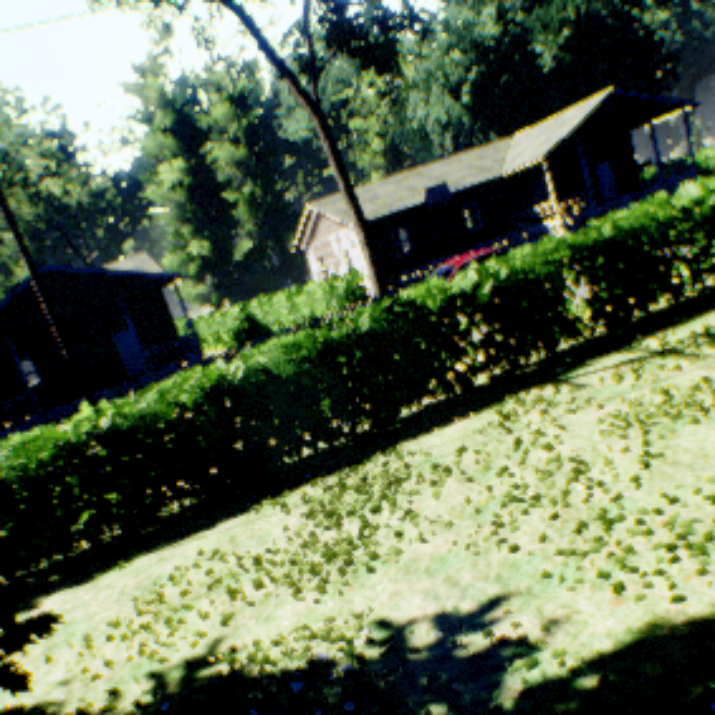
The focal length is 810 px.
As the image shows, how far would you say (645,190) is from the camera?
165ft

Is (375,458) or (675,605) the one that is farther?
(375,458)

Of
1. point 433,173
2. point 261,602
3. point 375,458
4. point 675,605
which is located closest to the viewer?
point 675,605

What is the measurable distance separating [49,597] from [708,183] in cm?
1489

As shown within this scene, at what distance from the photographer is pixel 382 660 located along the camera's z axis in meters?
6.06

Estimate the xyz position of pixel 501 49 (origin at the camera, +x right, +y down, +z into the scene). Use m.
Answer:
(10.86, -22.46, 66.75)

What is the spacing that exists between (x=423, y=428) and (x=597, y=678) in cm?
877

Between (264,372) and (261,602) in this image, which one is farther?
(264,372)

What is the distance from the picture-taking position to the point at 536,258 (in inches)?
594

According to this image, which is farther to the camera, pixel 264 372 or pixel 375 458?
pixel 264 372

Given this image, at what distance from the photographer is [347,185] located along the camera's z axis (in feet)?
112

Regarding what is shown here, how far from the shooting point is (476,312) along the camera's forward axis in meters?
14.8

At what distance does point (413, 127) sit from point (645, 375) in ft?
235

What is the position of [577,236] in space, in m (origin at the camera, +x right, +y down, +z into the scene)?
(4.23, -2.21, 16.33)

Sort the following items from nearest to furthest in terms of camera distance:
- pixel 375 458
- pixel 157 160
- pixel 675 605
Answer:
pixel 675 605 → pixel 375 458 → pixel 157 160

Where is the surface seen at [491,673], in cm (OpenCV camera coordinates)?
(94, 222, 538)

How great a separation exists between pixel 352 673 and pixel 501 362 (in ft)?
31.5

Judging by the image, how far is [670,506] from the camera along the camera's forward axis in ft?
23.6

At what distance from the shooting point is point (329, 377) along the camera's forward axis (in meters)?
13.7

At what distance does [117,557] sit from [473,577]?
6.78 m

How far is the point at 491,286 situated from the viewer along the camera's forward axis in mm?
14815

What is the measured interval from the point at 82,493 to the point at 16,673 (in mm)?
8080

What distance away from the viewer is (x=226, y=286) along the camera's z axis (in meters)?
80.1
